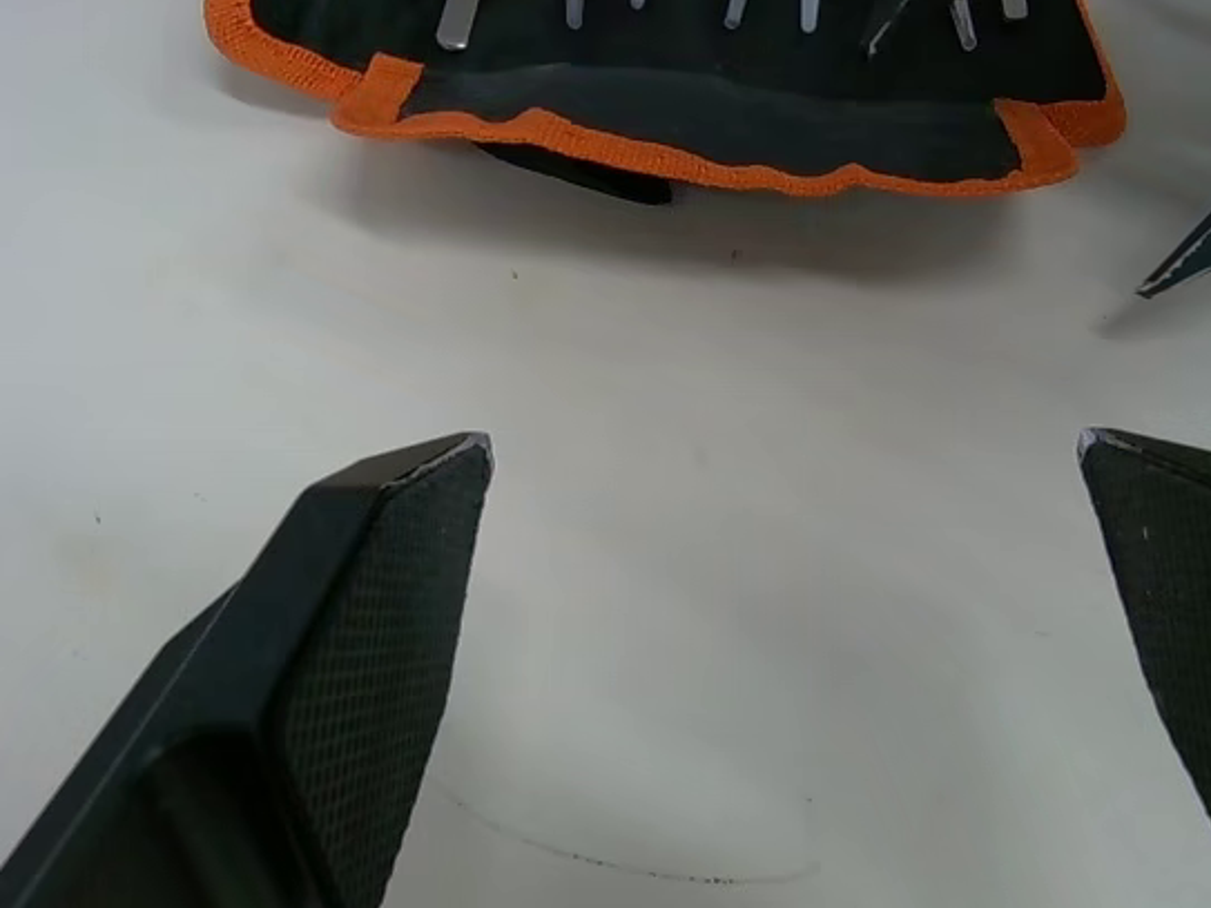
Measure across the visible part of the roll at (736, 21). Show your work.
Actual size ≈ 22.0 cm
Opposite edges: (206, 21), (1089, 21)
Size in pixels = 1089 - 206 = 883 px
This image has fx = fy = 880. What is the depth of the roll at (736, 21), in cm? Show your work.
Depth = focal length · actual size / size in pixels = 880 · 22.0 / 883 = 21.9 cm
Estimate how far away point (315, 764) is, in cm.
6.0
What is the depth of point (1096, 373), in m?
0.18
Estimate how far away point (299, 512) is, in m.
0.07
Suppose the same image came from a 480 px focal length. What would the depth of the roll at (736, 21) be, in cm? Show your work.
Depth = focal length · actual size / size in pixels = 480 · 22.0 / 883 = 12.0 cm
